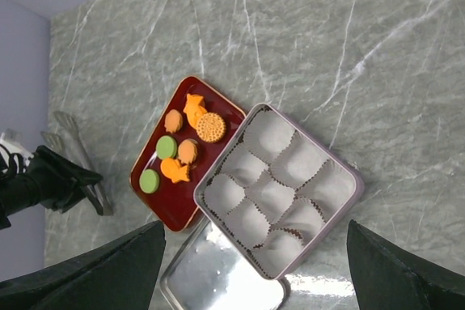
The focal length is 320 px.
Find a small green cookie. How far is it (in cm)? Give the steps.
Pixel: (166, 145)
Endpoints: (166, 135), (166, 157)
Apparent span = 157 − 135 = 22 px
Actual span ≈ 3.9 cm
Distance from the camera = focal length × actual span ÷ apparent span = 320 × 3.9 ÷ 22 = 56.7 cm
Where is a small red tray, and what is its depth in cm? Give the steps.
Pixel: (171, 201)
Endpoints: (153, 210), (219, 93)
Apparent span = √((219 − 153)² + (210 − 93)²) = 134 px
Actual span ≈ 24.0 cm
Distance from the camera = focal length × actual span ÷ apparent span = 320 × 24.0 ÷ 134 = 57.3 cm
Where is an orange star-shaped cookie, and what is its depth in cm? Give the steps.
Pixel: (171, 167)
Endpoints: (174, 160), (175, 182)
Apparent span = √((175 − 174)² + (182 − 160)²) = 22 px
Actual span ≈ 3.9 cm
Distance from the camera = focal length × actual span ÷ apparent span = 320 × 3.9 ÷ 22 = 56.7 cm
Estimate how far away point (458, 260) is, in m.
0.37
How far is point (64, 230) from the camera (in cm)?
71.8
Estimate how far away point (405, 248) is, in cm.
39.7
